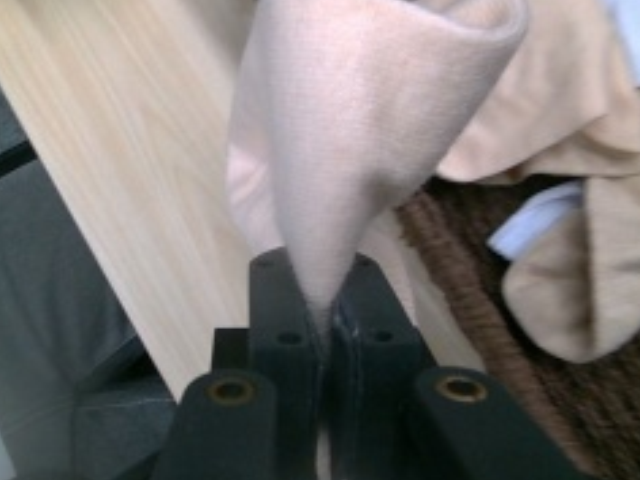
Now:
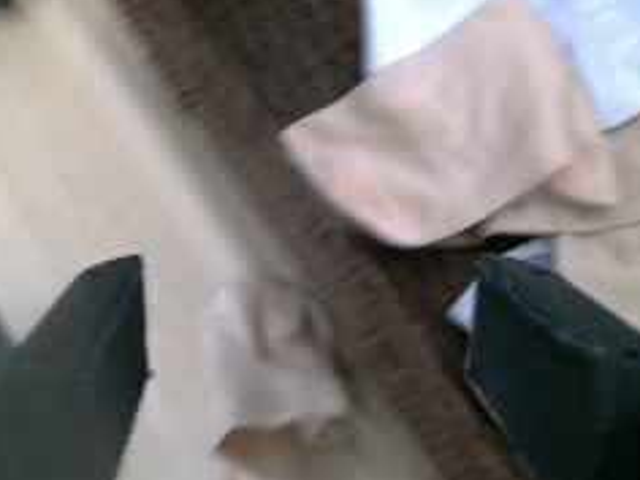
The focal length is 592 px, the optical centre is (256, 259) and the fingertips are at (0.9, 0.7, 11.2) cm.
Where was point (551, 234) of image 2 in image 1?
[584, 176]
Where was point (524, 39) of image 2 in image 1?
[574, 3]
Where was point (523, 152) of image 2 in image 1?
[564, 103]
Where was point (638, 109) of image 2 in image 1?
out of view
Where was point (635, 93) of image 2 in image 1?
out of view
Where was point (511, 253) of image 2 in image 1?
[544, 194]
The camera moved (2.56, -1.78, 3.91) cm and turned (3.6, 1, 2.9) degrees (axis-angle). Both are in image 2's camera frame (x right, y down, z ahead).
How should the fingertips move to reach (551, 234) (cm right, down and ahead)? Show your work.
In image 1: (584, 176)
Lens distortion: small
With the camera's turn undone = (584, 176) rotated by (-3.6, -1, -2.9) degrees = (565, 198)
Disparity in y = 198 - 234 = -36 px
Pixels from centre = 198 - 259 = -61 px
Depth = (focal length * move down - pixels from centre * move ahead) / disparity = (592 * (-1.78) - (-61) * 3.91) / (-36) = (-1053.76 - (-238.51)) / (-36) = -815.25 / (-36) = 22.6 cm
Right of the camera = (x - centre x) * depth / focal length = (551 - 256) * 22.6 / 592 = 11.3 cm
Down from the camera = (y - centre y) * depth / focal length = (234 - 259) * 22.6 / 592 = -1.0 cm
Offset = (right, down, depth) - fingertips = (11.3, -1.0, 22.6) - (0.9, 0.7, 11.2) = (10.4, -1.7, 11.4) cm
Is that point where the fingertips would close? no
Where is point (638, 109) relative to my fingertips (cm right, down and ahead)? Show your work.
In image 1: out of view, so can't triangulate
Depth ≈ 22.1 cm
Right of the camera ≈ 14.4 cm
Down from the camera ≈ -5.7 cm
Offset = (right, down, depth) - fingertips = (14.4, -5.7, 22.1) - (0.9, 0.7, 11.2) = (13.5, -6.4, 10.9) cm
Is that point where the fingertips would close? no
